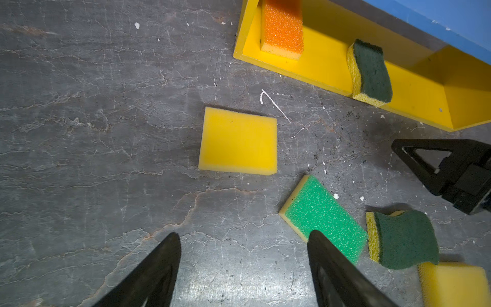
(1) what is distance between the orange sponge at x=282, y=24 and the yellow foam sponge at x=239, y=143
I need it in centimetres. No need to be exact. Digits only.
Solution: 21
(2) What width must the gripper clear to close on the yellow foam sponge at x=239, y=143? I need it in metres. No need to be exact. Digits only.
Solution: 0.10
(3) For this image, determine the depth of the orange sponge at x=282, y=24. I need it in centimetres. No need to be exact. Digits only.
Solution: 28
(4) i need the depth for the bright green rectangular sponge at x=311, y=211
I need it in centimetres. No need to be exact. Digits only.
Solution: 23
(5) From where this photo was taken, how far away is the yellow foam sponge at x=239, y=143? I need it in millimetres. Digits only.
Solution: 215
